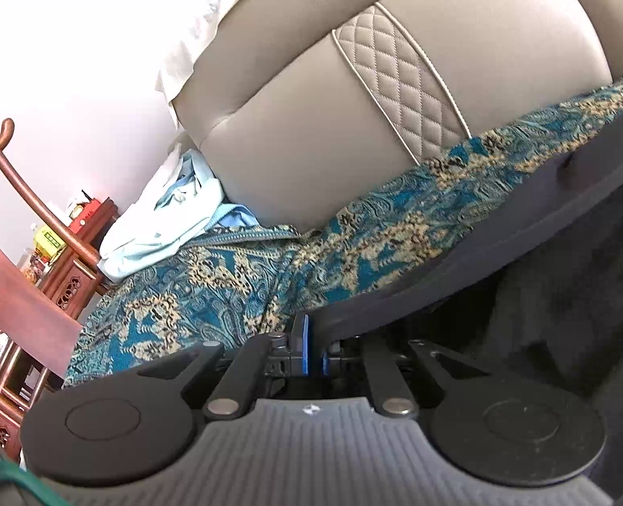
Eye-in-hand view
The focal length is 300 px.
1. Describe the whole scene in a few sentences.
A black and grey gripper reaches toward a padded beige backrest, with a teal and gold patterned cloth spread in front of it. Dark fabric lies across the right side, and a crumpled pale blue and white cloth rests on the left. Behind that are some reddish-brown wooden furniture and a few small items against a pale wall.
2. Which sits closer to the camera, pixel [178, 184] or the quilted strip at [404, 88], in this frame?
the quilted strip at [404, 88]
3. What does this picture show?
It shows a gripper holding the edge of a dark fabric in front of a padded beige backrest and a teal patterned cloth.
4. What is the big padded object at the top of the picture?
It is a beige upholstered backrest, like a headboard, with a quilted panel.
